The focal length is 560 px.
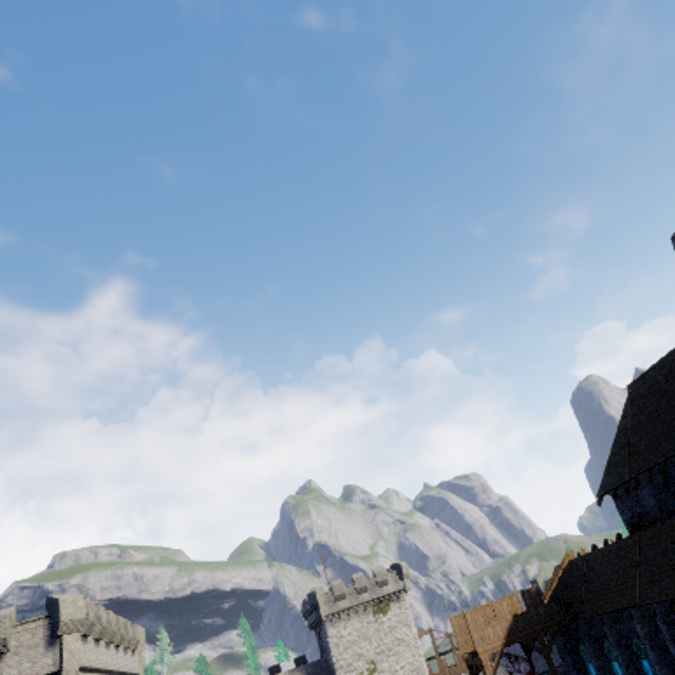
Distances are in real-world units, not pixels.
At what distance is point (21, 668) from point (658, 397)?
36.8m

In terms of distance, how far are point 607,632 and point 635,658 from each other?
5.99 feet

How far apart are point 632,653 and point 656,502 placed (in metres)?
8.28

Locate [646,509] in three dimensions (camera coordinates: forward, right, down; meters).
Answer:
(30.07, 17.90, 9.99)

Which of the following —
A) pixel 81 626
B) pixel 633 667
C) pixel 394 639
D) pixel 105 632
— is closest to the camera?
pixel 633 667

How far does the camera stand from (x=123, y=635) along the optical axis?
42.0 m

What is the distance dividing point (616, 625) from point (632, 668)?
2218mm

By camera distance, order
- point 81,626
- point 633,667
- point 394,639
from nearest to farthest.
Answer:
1. point 633,667
2. point 81,626
3. point 394,639

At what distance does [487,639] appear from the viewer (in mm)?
31955

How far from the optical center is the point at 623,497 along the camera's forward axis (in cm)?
3183

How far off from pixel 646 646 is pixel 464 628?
11.5 meters

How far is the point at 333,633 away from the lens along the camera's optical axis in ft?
203

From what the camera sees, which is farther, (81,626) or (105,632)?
(105,632)

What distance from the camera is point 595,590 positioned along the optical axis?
3152 cm

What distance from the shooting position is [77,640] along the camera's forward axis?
32.0 meters

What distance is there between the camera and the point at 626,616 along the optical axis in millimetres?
28713

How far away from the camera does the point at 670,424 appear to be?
27939 millimetres

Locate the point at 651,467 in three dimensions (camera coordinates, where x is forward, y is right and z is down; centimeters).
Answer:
(2848, 1726, 718)

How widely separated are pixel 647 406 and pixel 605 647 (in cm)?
1445

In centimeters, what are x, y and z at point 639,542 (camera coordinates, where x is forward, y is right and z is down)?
(2857, 1659, 1129)

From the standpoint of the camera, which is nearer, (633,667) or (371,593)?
(633,667)

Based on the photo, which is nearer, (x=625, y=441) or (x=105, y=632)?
(x=625, y=441)

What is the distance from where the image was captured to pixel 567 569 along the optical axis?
1412 inches
